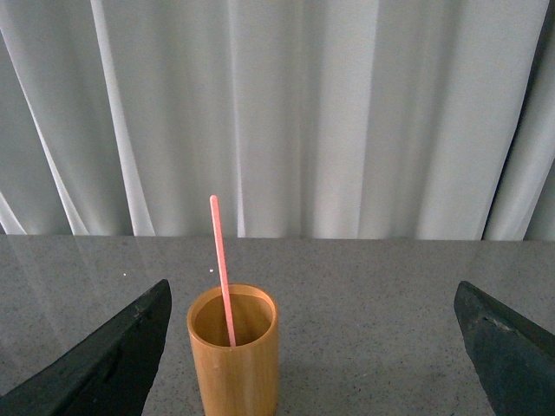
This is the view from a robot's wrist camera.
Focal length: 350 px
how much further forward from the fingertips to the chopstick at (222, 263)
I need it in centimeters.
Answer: 18.3
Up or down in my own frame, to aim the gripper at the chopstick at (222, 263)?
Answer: down
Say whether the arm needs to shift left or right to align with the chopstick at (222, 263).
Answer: left
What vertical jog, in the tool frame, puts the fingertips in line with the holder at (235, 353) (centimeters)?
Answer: 16.8 down
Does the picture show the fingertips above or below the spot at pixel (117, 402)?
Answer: above
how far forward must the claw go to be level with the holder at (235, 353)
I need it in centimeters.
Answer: 10.8
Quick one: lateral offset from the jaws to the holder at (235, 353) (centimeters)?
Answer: 4.3 to the left
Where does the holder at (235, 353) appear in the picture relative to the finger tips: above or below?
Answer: below
